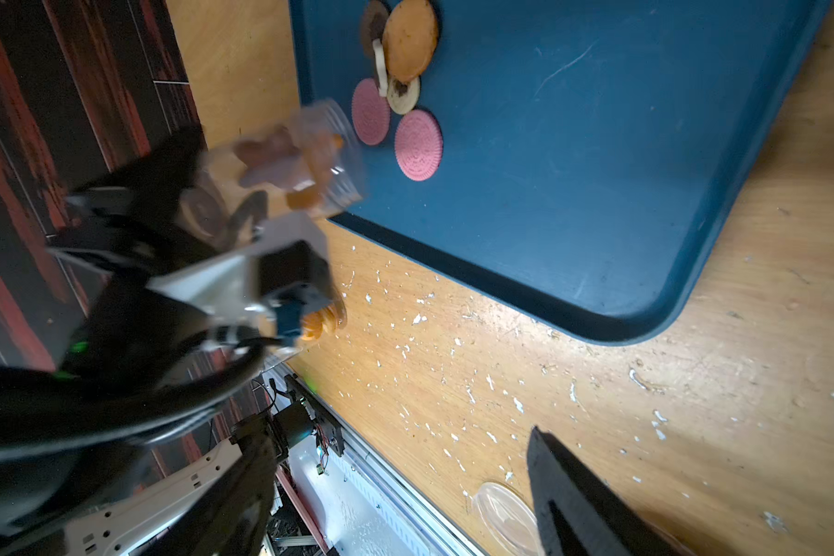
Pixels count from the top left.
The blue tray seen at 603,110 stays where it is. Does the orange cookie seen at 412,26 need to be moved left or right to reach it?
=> right
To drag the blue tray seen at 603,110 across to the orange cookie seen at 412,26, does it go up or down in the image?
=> up
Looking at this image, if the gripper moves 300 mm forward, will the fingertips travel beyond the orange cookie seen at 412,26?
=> yes
